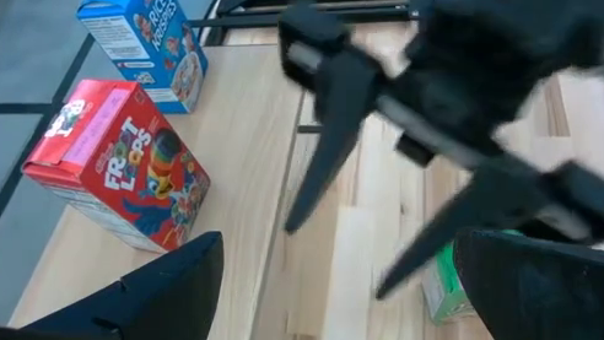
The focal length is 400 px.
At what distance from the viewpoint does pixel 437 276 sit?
1.029 ft

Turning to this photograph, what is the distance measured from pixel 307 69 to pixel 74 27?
280.7cm

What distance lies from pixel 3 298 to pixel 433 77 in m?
1.89

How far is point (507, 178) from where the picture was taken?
0.17 metres

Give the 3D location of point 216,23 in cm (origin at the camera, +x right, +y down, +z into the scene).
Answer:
(-14.7, -25.1, 68.7)

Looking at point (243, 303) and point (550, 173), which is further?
point (243, 303)

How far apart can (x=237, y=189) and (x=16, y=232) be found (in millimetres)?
1816

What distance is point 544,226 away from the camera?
19.9 centimetres

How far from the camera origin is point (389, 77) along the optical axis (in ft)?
0.66

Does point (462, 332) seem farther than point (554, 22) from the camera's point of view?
Yes

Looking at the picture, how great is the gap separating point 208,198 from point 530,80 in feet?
0.82

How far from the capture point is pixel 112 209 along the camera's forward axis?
0.797ft

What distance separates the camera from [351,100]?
18.4 centimetres

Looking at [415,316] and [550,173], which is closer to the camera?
[550,173]

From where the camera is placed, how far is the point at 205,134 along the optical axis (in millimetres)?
374

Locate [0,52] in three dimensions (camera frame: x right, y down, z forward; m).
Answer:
(-1.915, -0.748, 2.503)

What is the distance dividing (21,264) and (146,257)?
5.462 feet

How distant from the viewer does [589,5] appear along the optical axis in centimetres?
13.3

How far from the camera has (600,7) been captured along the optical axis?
133mm

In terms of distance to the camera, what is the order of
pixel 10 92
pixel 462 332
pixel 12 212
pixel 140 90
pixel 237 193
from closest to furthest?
1. pixel 140 90
2. pixel 237 193
3. pixel 462 332
4. pixel 12 212
5. pixel 10 92

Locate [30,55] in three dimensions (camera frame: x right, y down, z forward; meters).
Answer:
(-1.661, -0.696, 2.410)

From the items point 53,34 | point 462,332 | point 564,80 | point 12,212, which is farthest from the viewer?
point 53,34
